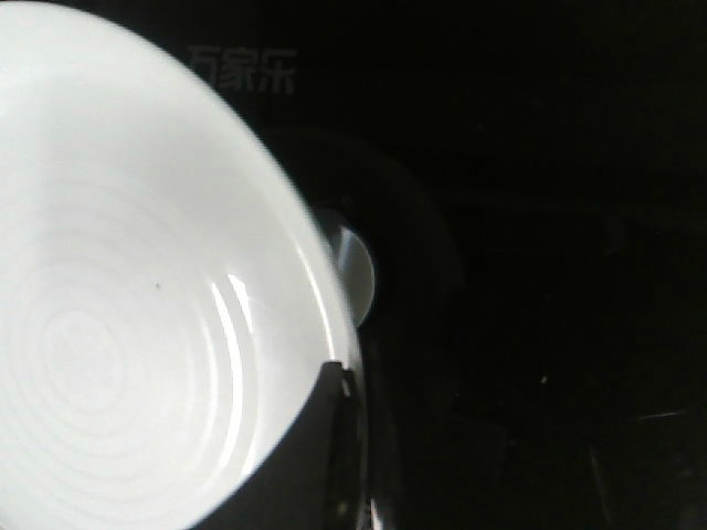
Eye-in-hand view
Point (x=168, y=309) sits 13.7 centimetres from the camera.
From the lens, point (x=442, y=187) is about 16.8 centimetres away.
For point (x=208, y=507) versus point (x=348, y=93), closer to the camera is point (x=208, y=507).
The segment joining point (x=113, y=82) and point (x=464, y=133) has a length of 9.7 centimetres.
